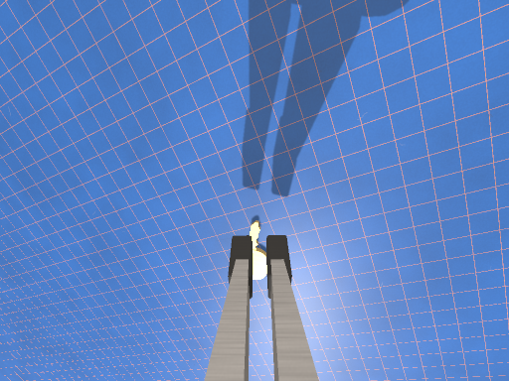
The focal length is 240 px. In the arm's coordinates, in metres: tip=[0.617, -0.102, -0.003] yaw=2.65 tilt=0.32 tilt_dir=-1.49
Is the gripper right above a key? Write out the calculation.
Key: at (257, 254)
Where the gripper would land: (266, 221)
Error right in the picture ≈ -0.006 m
Error up in the picture ≈ -0.023 m
Picture right, in the arm's axes = (cos(yaw), sin(yaw)) = (cos(2.65), sin(2.65)) = (-0.882, 0.472)
Picture up, in the arm's axes = (-sin(yaw), cos(yaw)) = (-0.472, -0.882)
Move = error right · picture right + error up · picture up = -0.006 · (-0.882, 0.472) + (-0.023) · (-0.472, -0.882) = (0.016, 0.017) m
New position = tip + move = (0.617, -0.102) + (0.016, 0.017) = (0.633, -0.085) m
Distance to move = √(0.016² + 0.017²) = 0.023 m
Lined up (within 0.02 m)? 0.023 ≥ 0.02, so no
